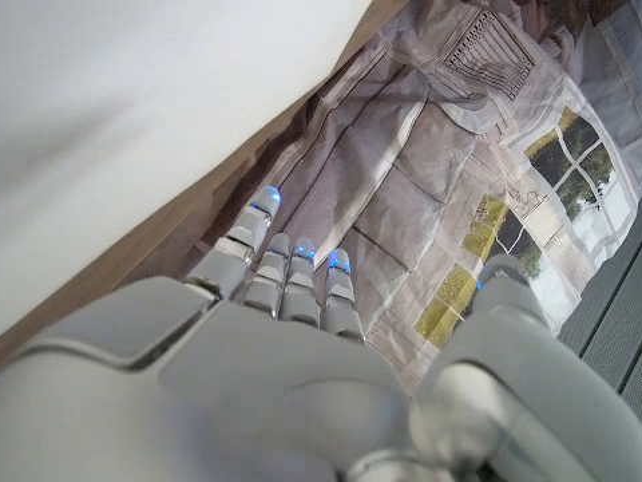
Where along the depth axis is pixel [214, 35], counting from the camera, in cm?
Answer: 21.6
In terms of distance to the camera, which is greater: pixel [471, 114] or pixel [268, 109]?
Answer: pixel [471, 114]
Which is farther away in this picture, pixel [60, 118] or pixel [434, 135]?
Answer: pixel [434, 135]
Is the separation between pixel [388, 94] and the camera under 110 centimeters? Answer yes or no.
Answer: yes
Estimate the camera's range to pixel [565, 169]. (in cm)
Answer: 75.7
